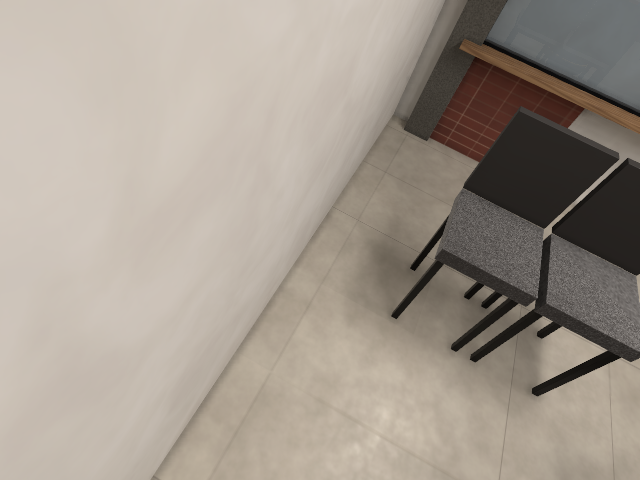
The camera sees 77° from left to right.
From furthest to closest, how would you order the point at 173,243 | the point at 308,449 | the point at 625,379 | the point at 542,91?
the point at 542,91 > the point at 625,379 > the point at 308,449 > the point at 173,243

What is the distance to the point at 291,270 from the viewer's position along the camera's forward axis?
236.5 centimetres

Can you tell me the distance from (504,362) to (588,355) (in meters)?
0.636

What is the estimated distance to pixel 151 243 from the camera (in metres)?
0.632

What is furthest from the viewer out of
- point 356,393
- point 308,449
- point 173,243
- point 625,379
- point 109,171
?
point 625,379

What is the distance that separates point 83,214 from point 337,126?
1.212 meters

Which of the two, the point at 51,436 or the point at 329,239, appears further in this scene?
the point at 329,239

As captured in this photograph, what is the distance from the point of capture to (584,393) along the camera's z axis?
7.709 ft

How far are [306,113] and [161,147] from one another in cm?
60.7

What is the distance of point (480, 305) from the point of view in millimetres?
2557

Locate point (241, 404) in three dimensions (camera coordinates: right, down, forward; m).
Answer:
(-0.359, 0.752, 1.853)

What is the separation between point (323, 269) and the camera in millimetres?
2426

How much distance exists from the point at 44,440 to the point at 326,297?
1747 millimetres

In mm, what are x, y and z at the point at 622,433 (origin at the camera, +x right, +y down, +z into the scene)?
(1681, 1075, 2252)

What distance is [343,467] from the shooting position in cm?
179.9

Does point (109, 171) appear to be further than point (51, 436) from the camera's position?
No

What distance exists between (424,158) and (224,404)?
2462 millimetres

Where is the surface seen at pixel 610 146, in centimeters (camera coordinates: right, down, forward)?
(221.1, -71.2, 308.4)

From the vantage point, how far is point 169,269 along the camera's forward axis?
0.746 metres

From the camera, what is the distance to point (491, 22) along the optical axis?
9.028ft

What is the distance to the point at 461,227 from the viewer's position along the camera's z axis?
1.929m

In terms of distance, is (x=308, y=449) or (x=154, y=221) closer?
(x=154, y=221)

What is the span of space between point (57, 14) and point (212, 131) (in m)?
0.326
